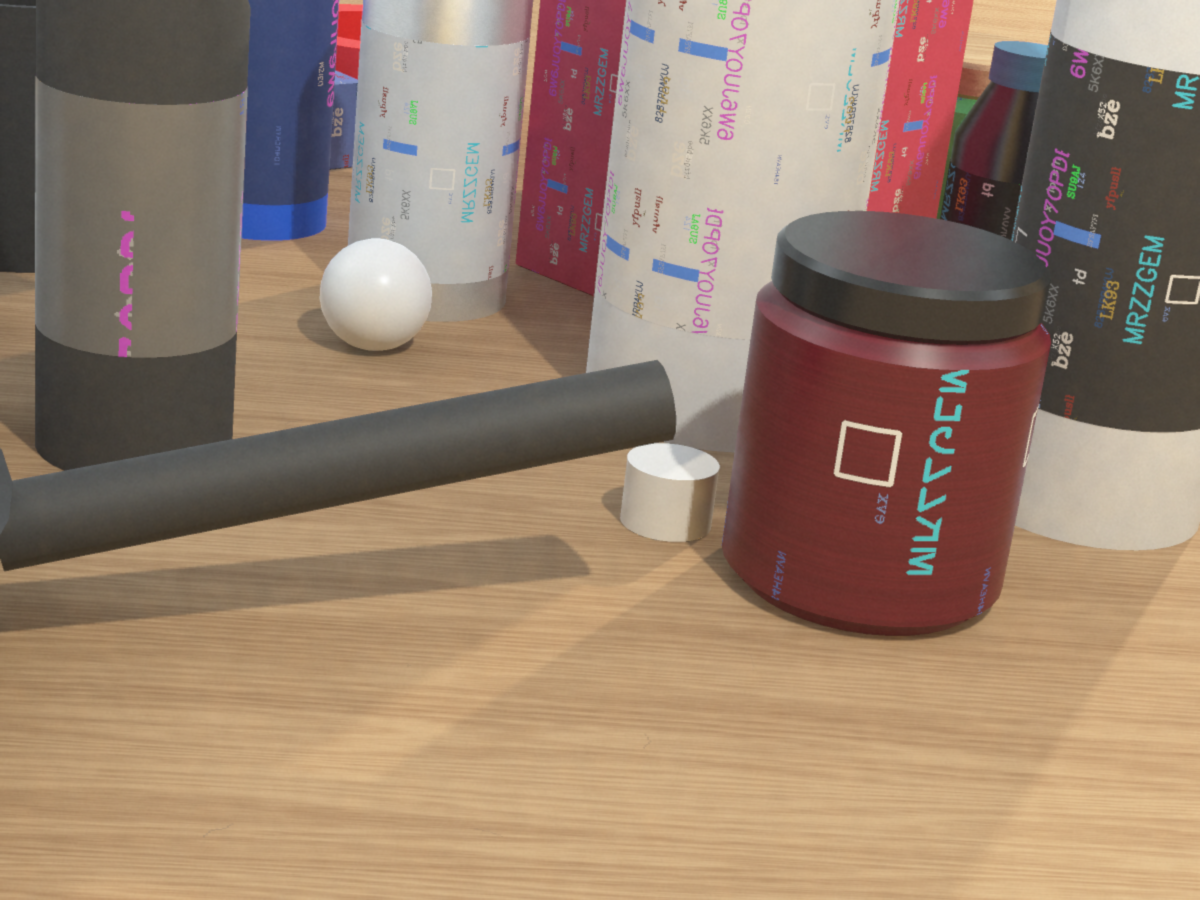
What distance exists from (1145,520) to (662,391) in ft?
0.638

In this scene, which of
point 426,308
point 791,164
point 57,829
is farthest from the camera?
point 426,308

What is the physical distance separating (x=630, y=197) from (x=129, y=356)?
0.174 m

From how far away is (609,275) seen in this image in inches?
27.63

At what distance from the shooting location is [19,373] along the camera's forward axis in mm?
696

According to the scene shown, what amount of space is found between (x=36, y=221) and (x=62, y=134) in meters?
0.035

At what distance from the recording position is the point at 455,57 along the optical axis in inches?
29.53

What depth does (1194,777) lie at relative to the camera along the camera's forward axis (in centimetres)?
52.8

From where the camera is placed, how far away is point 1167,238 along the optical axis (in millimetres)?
618

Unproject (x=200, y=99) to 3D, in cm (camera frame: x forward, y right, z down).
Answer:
(58.9, -11.2, -9.8)

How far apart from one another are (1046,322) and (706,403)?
115 mm

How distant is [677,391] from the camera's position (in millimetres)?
692

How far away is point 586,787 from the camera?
0.494 meters

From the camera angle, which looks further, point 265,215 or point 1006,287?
point 265,215

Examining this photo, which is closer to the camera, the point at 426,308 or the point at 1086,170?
the point at 1086,170

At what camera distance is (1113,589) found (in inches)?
24.75

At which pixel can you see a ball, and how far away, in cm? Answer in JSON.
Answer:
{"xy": [375, 294], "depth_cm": 72.8}

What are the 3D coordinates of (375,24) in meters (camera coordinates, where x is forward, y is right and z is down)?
(0.757, -0.081, -0.154)
